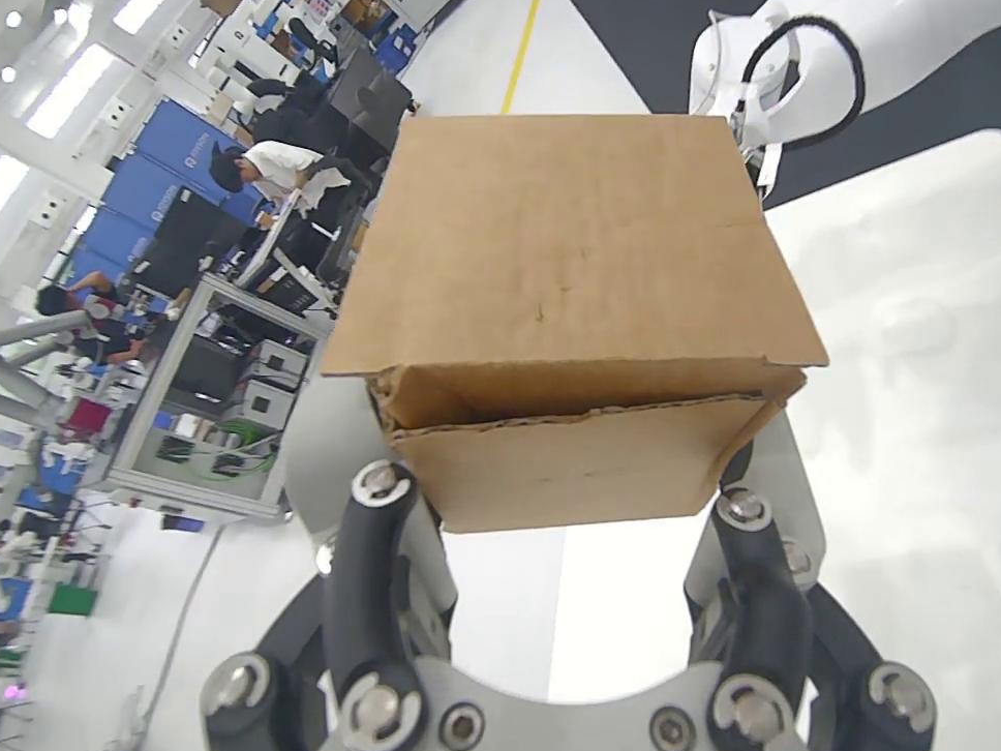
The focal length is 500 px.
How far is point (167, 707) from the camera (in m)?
3.049
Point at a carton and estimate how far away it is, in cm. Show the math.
Location: (562, 288)
Edges: (333, 331), (806, 307)
Size in the image = √((806 - 333)² + (331 - 307)²) = 474 px
Physical size ≈ 8.5 cm
Distance from the camera = focal length · physical size / size in the image = 500 · 8.5 / 474 = 9.0 cm
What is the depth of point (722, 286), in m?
0.092
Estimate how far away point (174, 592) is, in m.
3.705
